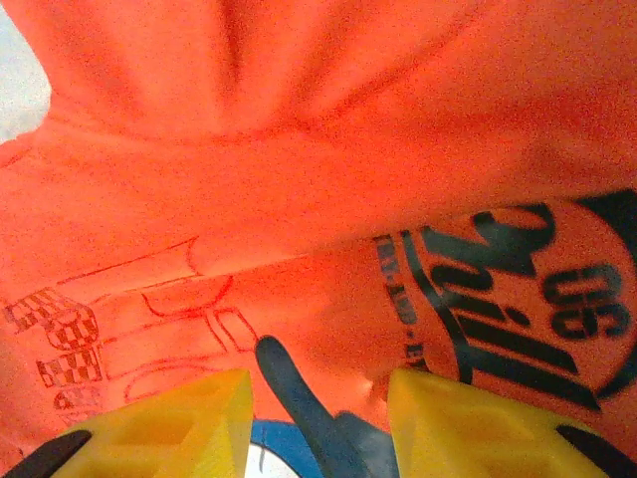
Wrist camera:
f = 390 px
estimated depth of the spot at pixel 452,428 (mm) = 65
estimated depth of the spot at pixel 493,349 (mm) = 79
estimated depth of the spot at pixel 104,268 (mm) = 132
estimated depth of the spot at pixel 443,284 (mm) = 82
